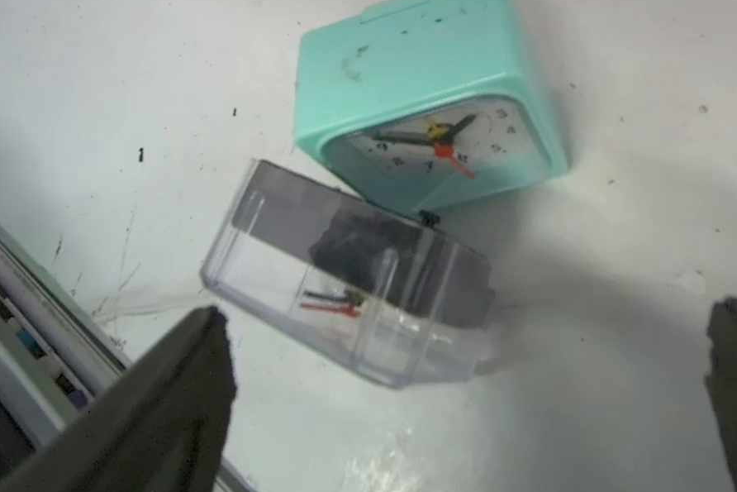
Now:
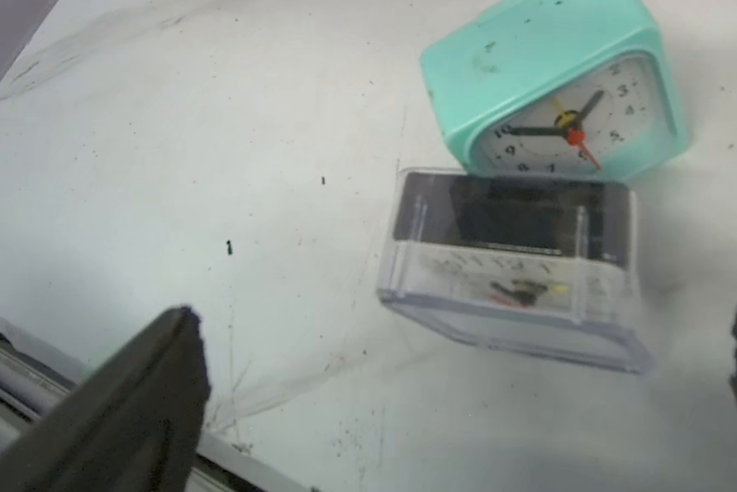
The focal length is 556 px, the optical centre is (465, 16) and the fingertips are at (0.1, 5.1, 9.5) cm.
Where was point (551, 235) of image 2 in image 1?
[359, 268]
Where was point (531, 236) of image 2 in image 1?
[341, 264]
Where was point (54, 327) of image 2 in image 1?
out of view
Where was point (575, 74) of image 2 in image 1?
[432, 105]
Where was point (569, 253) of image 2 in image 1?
[369, 291]
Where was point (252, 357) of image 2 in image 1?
[140, 263]
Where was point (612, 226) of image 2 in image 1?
[419, 273]
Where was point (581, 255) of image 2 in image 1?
[378, 295]
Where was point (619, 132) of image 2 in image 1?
[501, 146]
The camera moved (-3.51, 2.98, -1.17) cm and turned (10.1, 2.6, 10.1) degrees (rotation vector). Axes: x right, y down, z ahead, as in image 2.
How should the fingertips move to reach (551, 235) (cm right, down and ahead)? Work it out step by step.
In image 1: (359, 268)
Lens distortion: small
Corrected for the turn = (359, 268) rotated by (-10.1, -2.6, -10.1) degrees = (380, 420)
Shift in y = 420 - 235 = 185 px
Pixels from centre = 420 - 16 = 404 px
Depth = (focal length × move down - pixels from centre × move ahead) / shift = (556 × 2.98 - 404 × (-1.17)) / 185 = (1656.88 - (-472.68)) / 185 = 2129.56 / 185 = 11.5 cm
Right of the camera ≈ 1.8 cm
Down from the camera ≈ 4.2 cm
Offset = (right, down, depth) - fingertips = (1.8, 4.2, 11.5) - (0.1, 5.1, 9.5) = (1.7, -0.9, 2.0) cm
Would closing now pinch that exact spot? no
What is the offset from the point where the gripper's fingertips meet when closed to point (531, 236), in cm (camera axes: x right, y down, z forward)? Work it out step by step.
In image 1: (341, 264)
Lens distortion: small
Corrected for the turn = (341, 264) rotated by (-10.1, -2.6, -10.1) degrees = (360, 419)
Shift in y = 419 - 236 = 183 px
Pixels from centre = 419 - 16 = 403 px
Depth = (focal length × move down - pixels from centre × move ahead) / shift = (556 × 2.98 - 403 × (-1.17)) / 183 = (1656.88 - (-471.51)) / 183 = 2128.39 / 183 = 11.6 cm
Right of the camera ≈ 1.4 cm
Down from the camera ≈ 4.3 cm
Offset = (right, down, depth) - fingertips = (1.4, 4.3, 11.6) - (0.1, 5.1, 9.5) = (1.3, -0.8, 2.1) cm
Would closing now pinch that exact spot? no
